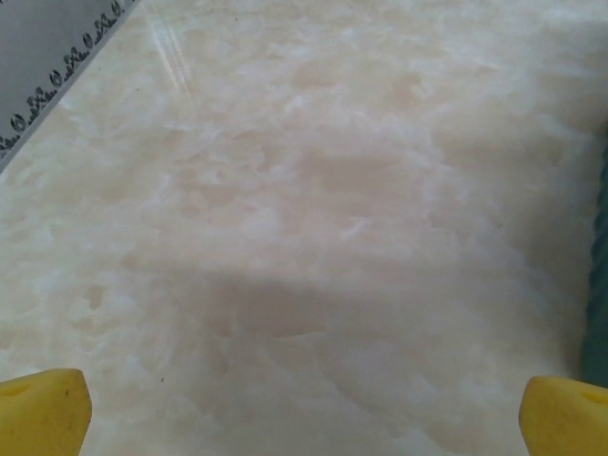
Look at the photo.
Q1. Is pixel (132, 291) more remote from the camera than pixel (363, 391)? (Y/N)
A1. Y

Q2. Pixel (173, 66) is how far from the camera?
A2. About 12.8 inches.

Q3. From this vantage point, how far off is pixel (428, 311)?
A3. Estimated at 7.8 inches.

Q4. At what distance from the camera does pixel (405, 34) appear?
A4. It's 12.6 inches away.

